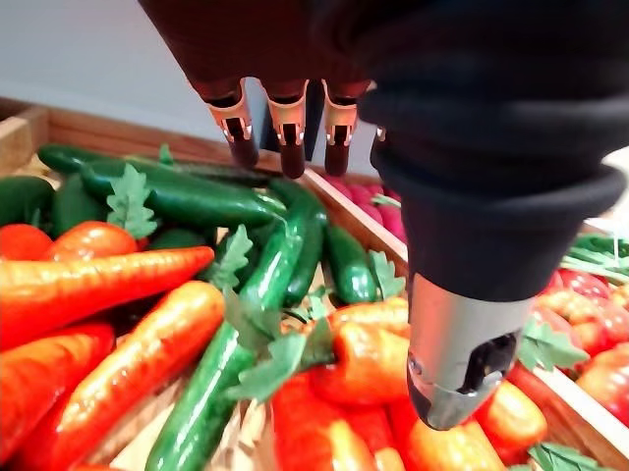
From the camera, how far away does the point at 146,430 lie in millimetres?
161

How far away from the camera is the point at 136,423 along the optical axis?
6.36 inches

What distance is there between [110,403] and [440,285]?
167 mm

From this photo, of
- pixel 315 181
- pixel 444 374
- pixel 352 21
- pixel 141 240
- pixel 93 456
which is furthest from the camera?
pixel 315 181

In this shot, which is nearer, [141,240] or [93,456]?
[93,456]

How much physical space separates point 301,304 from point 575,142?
0.771 ft

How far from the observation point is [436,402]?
0.283ft

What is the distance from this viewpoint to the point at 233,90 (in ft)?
0.400

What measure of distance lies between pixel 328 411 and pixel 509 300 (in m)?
0.113

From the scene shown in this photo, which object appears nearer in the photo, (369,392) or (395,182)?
(395,182)

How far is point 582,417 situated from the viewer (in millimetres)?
163

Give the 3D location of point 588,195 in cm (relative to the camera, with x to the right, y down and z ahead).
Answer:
(4.6, -0.9, 5.2)

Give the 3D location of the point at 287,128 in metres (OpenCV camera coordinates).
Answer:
(-0.020, -0.066, 0.167)

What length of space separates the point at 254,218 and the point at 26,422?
0.211 metres

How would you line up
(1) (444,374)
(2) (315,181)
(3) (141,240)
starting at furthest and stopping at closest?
(2) (315,181), (3) (141,240), (1) (444,374)

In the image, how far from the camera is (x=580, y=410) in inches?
6.51

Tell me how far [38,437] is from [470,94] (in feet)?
0.628

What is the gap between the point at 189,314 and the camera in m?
0.181

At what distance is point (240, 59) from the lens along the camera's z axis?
3.27 inches

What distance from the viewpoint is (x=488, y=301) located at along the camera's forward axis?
0.068 m

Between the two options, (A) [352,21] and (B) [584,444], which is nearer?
(A) [352,21]

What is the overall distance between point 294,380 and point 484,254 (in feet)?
0.423

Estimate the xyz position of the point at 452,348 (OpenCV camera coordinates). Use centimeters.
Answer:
(3.4, 2.7, 7.7)
